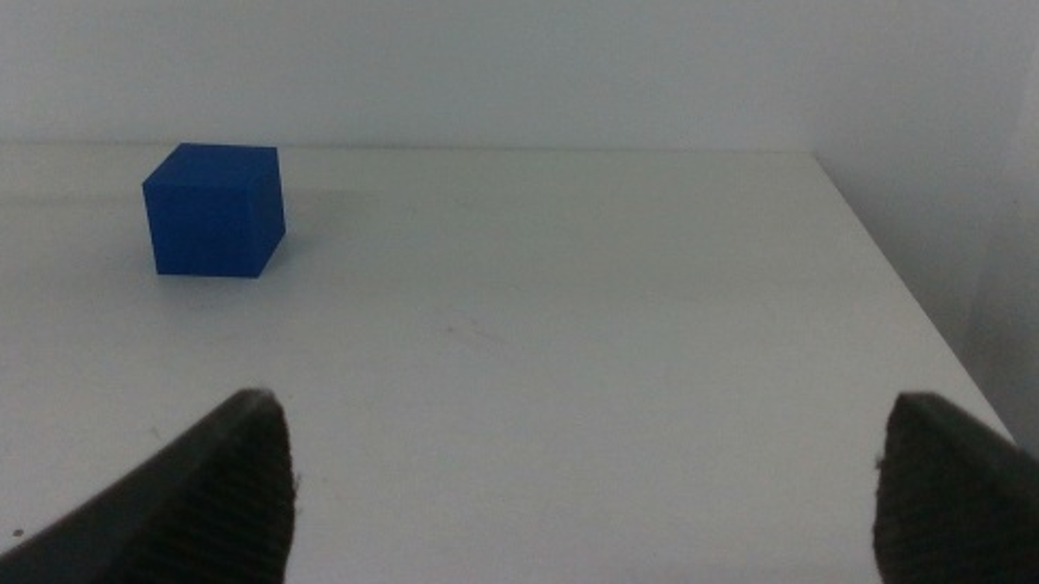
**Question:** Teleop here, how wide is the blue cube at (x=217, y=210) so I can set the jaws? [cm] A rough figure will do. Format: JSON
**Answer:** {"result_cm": 7}

